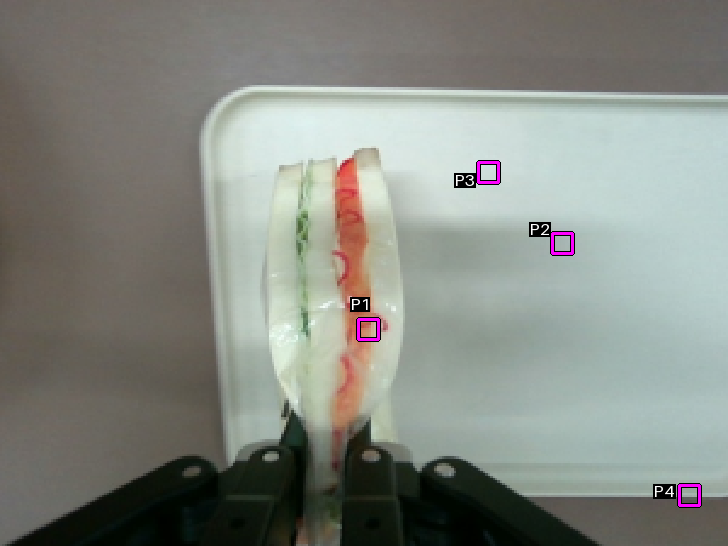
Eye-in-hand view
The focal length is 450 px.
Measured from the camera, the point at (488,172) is 26.2 cm away.
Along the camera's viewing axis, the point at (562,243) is 27.3 cm out.
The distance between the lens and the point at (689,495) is 32.0 cm.
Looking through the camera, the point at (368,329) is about 13.4 cm away.
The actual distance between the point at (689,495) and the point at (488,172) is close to 28.3 cm.
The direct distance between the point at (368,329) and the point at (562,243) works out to 18.8 cm.
